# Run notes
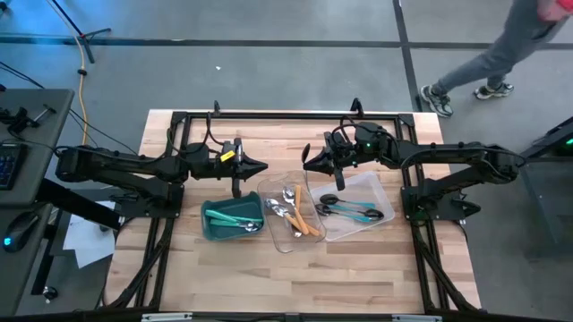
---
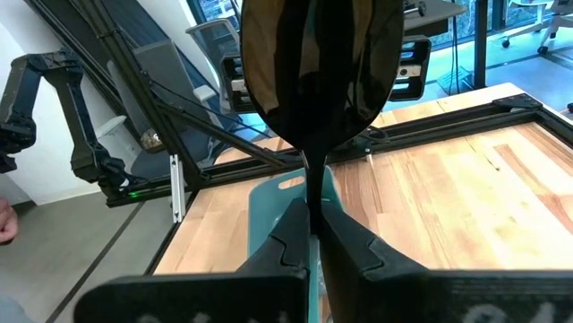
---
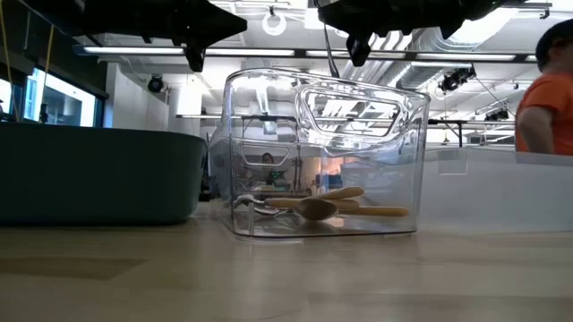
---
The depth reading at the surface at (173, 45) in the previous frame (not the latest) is 1.8 meters.
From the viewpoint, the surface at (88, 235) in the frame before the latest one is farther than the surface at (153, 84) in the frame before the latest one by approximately 1.8 meters.
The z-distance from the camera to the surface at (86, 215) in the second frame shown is 2.7 meters.
